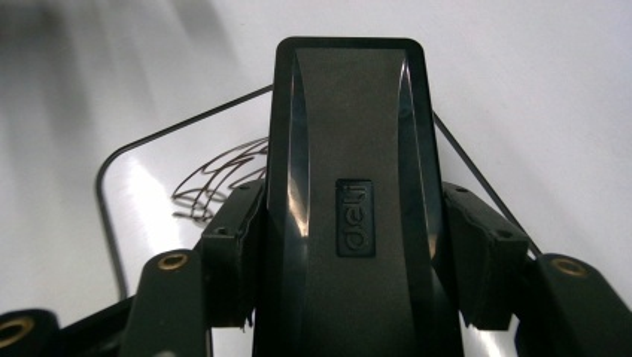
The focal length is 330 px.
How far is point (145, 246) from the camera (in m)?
0.141
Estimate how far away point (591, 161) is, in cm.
15.3
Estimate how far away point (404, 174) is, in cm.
7.9
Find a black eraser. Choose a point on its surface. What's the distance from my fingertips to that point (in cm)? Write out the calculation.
Where the fingertips would meet: pixel (341, 197), depth ≈ 11.2 cm
Black eraser: pixel (351, 195), depth ≈ 7.8 cm
Forward = object depth - fingertip depth = 7.8 - 11.2 = -3.4 cm
Right of the fingertips ≈ 0.0 cm
Down from the fingertips ≈ -0.2 cm
Distance = sqrt(forward^2 + right^2 + down^2) = sqrt((-3.4)^2 + 0.0^2 + (-0.2)^2) = 3.4 cm
